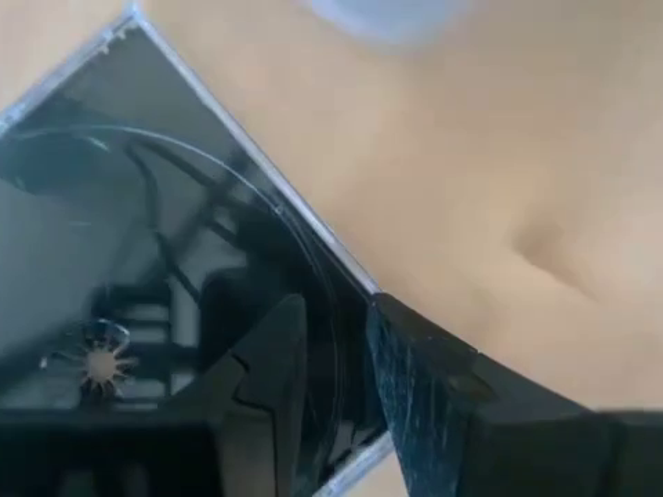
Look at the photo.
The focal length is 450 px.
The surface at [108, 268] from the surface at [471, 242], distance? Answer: About 9.2 cm
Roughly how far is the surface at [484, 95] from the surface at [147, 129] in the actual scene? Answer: About 8.6 cm
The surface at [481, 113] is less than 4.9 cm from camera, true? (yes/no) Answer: No
